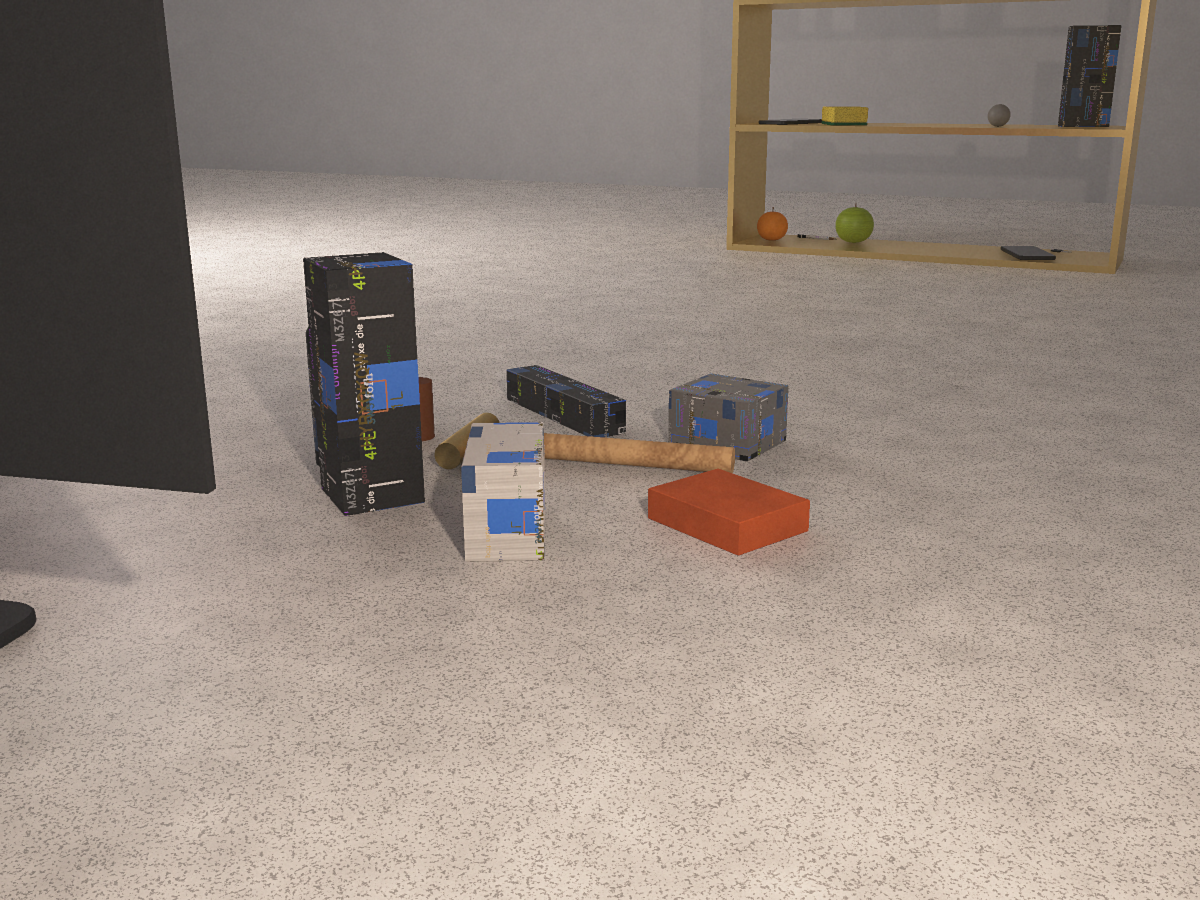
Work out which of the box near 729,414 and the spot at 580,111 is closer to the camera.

the box near 729,414

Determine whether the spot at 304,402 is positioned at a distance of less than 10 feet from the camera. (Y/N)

Y

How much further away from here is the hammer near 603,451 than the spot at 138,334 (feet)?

1.6 feet

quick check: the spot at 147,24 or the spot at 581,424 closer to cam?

the spot at 147,24

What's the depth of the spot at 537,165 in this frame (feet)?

14.1 feet

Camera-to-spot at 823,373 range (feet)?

4.8 feet

